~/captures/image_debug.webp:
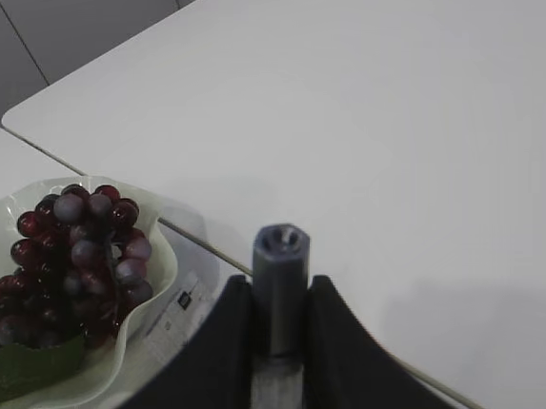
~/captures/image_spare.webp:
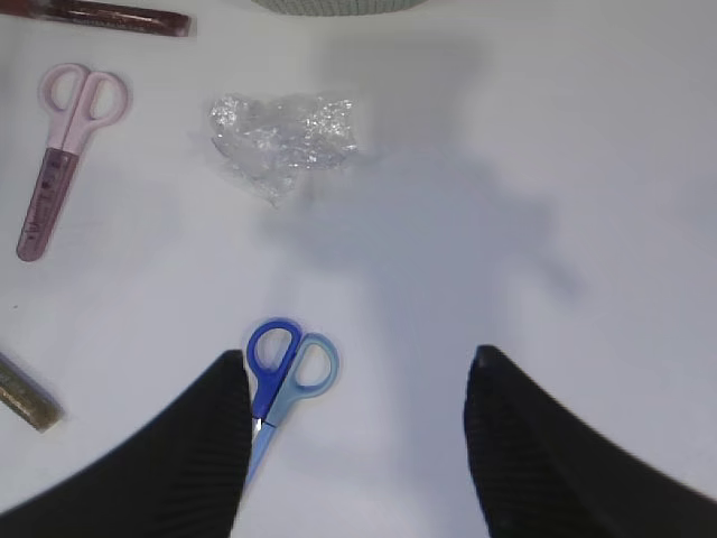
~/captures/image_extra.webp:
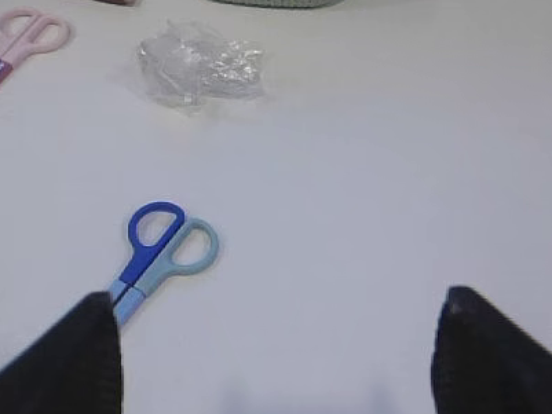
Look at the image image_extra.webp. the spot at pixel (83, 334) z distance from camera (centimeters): 10.0
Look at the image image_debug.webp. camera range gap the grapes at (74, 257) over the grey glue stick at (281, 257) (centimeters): 20.3
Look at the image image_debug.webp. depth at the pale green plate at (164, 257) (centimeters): 32.0
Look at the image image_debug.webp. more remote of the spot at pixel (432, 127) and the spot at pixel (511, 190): spot at pixel (432, 127)
